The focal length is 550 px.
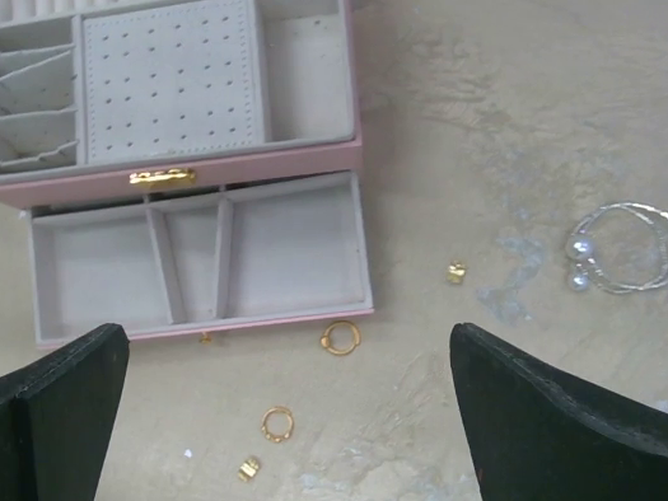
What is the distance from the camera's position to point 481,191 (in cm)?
37.3

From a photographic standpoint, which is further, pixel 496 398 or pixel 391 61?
pixel 391 61

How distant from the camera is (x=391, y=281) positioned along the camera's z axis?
367 mm

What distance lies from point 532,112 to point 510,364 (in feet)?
1.003

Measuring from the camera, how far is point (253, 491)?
35.0 centimetres

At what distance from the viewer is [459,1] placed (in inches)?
15.54

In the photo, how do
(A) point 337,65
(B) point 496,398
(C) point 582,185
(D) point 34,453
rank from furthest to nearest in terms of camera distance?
(C) point 582,185 → (A) point 337,65 → (B) point 496,398 → (D) point 34,453

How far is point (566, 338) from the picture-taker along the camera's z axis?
35.5 centimetres

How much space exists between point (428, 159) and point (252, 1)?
0.486ft

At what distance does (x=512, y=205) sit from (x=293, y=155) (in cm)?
15.3

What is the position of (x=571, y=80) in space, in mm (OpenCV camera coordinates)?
(156, -112, 382)

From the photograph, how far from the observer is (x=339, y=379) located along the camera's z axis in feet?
1.175

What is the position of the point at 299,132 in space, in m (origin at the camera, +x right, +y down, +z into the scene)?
(-0.022, -0.071, 0.340)

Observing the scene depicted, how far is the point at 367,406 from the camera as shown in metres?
0.355

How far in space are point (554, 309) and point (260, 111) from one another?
219 mm

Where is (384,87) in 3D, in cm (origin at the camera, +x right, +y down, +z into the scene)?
(3.4, -11.1, 38.8)

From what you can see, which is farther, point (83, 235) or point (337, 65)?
point (83, 235)

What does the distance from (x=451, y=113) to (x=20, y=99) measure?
0.277 metres

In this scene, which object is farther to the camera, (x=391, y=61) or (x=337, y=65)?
(x=391, y=61)

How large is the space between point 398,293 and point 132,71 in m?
0.212

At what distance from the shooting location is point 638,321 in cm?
35.5

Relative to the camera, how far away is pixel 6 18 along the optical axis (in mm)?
331

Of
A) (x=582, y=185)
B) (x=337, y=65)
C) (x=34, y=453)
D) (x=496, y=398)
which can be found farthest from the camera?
(x=582, y=185)
